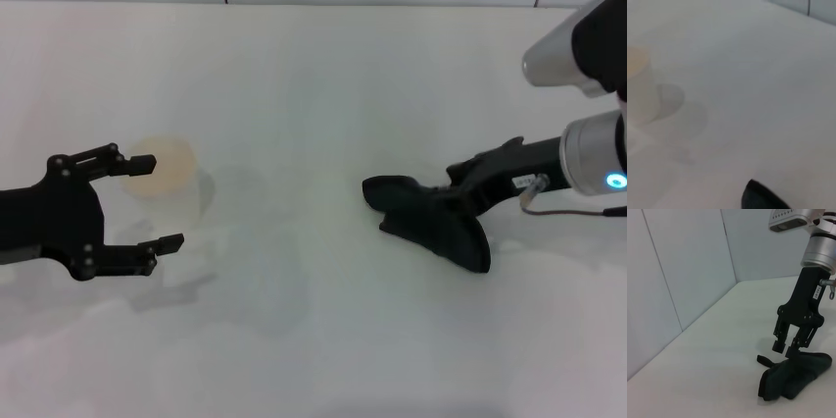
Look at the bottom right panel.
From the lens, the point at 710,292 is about 0.850 metres away.
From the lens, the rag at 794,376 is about 0.414 metres away.
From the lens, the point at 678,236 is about 0.706 metres away.
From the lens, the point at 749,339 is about 0.602 metres away.
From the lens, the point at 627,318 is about 0.556 metres away.
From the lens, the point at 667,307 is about 0.664 metres away.
